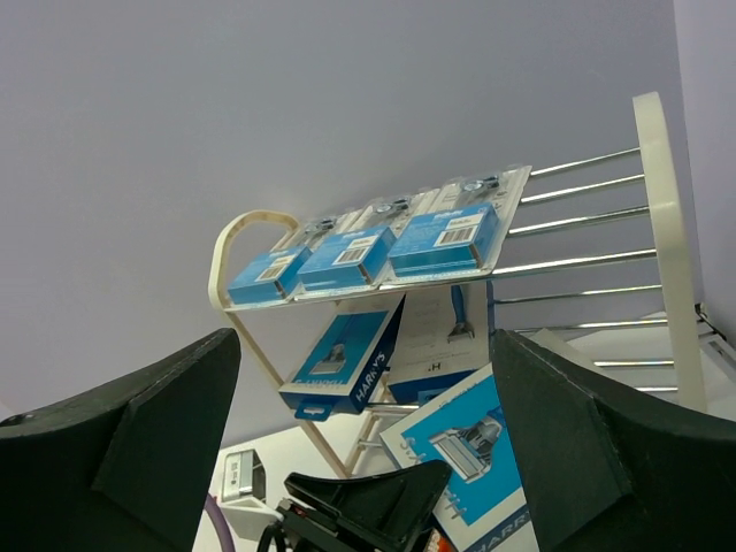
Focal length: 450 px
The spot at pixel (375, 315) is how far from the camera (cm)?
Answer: Approximately 61.2 cm.
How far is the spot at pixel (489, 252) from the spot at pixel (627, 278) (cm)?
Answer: Roughly 43.8 cm in a straight line.
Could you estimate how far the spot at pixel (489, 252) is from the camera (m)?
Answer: Its depth is about 0.364 m.
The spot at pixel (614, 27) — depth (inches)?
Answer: It's 20.3 in away.
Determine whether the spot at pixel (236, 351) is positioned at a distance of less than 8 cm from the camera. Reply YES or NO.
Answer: NO.
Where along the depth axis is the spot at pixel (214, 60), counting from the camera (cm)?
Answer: Its depth is about 56.1 cm.
